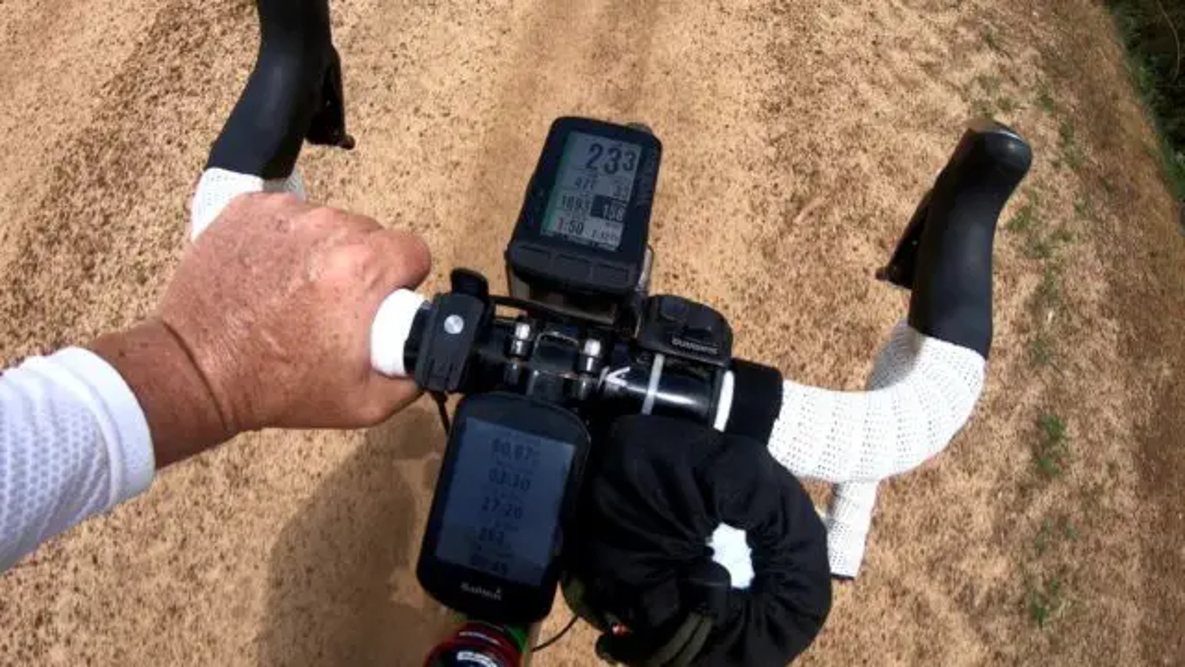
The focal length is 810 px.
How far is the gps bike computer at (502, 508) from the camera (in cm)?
27.6
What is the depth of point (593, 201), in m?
0.384
